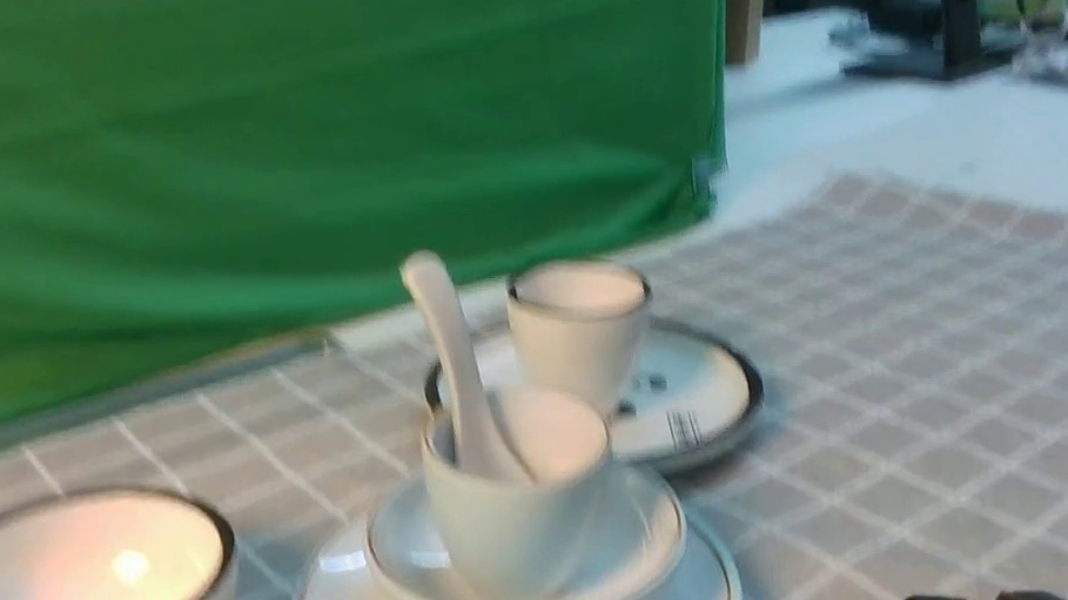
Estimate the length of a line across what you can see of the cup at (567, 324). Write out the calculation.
Actual size ≈ 7.3 cm
Edge pixels: (508, 303), (639, 349)
Apparent size = sqrt((639 - 508)^2 + (349 - 303)^2) = 139 px
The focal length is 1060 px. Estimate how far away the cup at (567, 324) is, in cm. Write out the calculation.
Depth = focal length * actual size / apparent size = 1060 * 7.3 / 139 = 55.7 cm
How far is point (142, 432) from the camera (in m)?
0.58
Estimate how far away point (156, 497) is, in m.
0.43
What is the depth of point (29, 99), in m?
0.56
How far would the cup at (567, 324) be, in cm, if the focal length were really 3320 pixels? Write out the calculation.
Depth = focal length * actual size / apparent size = 3320 * 7.3 / 139 = 174.4 cm
